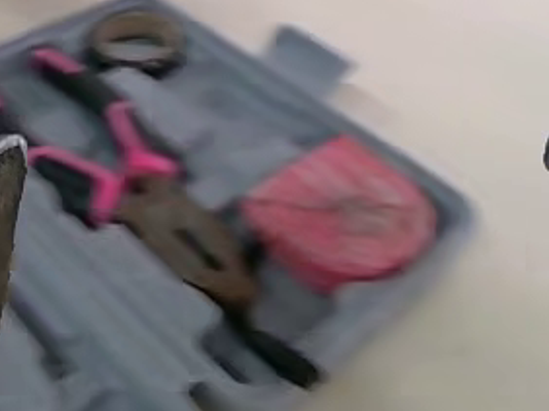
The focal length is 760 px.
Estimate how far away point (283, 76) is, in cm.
31.6
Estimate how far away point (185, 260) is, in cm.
24.8
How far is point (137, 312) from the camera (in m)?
0.226
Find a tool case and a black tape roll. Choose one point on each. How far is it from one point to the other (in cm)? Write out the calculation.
Tool case: pixel (117, 369), depth ≈ 21.6 cm
Black tape roll: pixel (146, 41), depth ≈ 34.9 cm
Offset across the image ≈ 10.8 cm
Depth offset = 34.9 - 21.6 = 13.3 cm
Total distance = √(offset across the image² + depth offset²) = √(10.8² + 13.3²) = 17.1 cm
